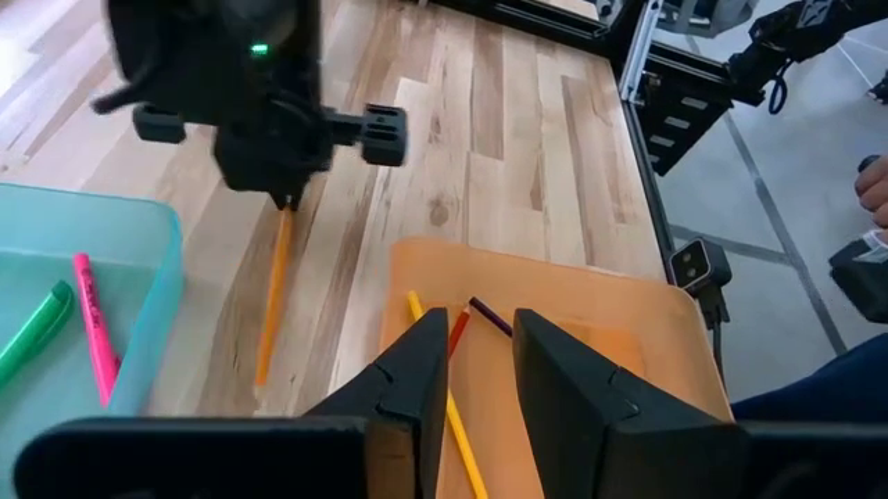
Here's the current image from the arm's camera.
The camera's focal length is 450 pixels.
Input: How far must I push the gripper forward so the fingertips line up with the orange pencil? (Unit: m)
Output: 0.217m or so.
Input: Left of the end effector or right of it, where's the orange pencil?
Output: Left, as far as I can tell.
